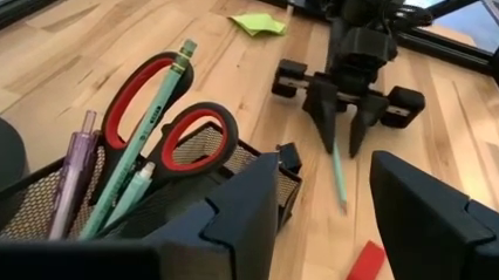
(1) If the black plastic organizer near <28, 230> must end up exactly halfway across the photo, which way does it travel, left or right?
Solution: right
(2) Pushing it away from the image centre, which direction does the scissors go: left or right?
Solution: left
